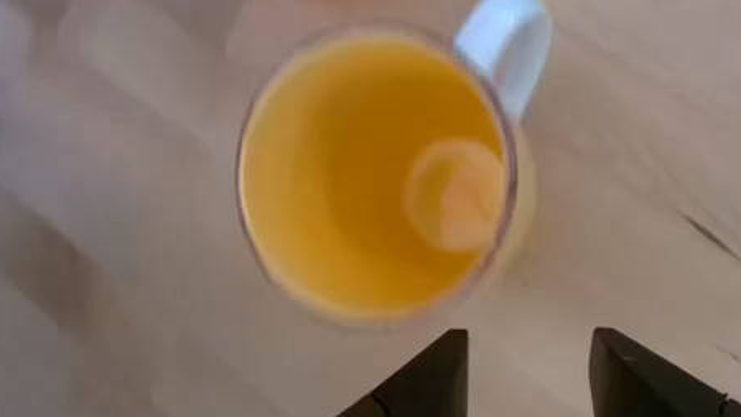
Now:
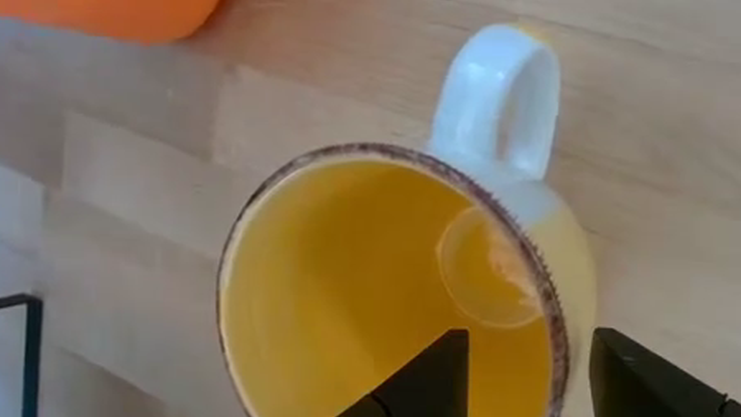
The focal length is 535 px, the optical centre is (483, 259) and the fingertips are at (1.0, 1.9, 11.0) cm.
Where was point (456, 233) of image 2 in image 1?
[431, 161]
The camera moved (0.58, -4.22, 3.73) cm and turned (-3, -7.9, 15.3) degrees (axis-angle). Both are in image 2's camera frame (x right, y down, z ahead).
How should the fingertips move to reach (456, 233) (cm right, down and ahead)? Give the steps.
Match in image 1: (431, 161)
Lens distortion: small
With the camera's turn undone = (431, 161) rotated by (3, 7.9, -15.3) degrees = (476, 140)
Parallax in y = 140 - 233 = -93 px
Pixels from centre = 140 - 259 = -119 px
Depth = (focal length * move down - pixels from centre * move ahead) / parallax = (535 * (-4.22) - (-119) * 3.73) / (-93) = (-2257.7 - (-443.87)) / (-93) = -1813.83 / (-93) = 19.5 cm
Right of the camera = (x - centre x) * depth / focal length = (456 - 483) * 19.5 / 535 = -1.0 cm
Down from the camera = (y - centre y) * depth / focal length = (233 - 259) * 19.5 / 535 = -0.9 cm
Offset = (right, down, depth) - fingertips = (-1.0, -0.9, 19.5) - (1.0, 1.9, 11.0) = (-2.0, -2.8, 8.5) cm
Would the fingertips close on that exact spot? no
